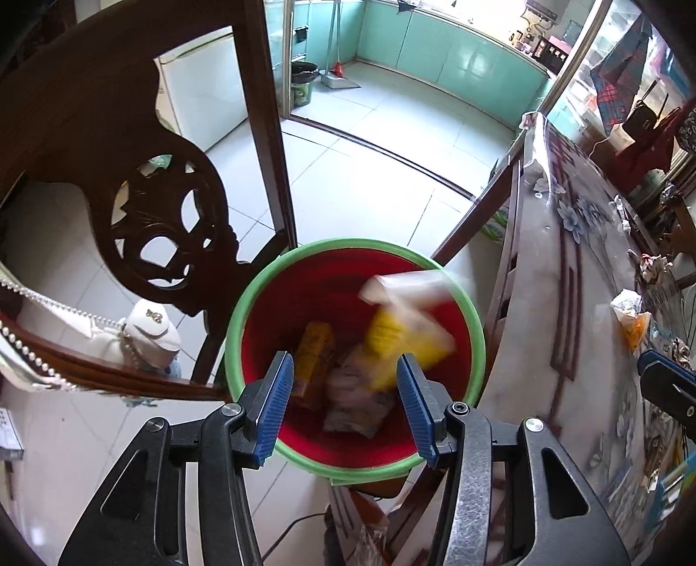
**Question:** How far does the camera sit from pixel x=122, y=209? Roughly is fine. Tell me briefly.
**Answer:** 17cm, roughly.

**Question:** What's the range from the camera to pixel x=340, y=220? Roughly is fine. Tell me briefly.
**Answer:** Somewhere near 111cm.

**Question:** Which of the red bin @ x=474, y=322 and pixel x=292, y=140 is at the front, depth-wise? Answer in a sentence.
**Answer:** It's the red bin @ x=474, y=322.

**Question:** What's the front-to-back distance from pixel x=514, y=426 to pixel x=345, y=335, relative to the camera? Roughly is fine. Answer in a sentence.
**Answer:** My estimate is 37cm.

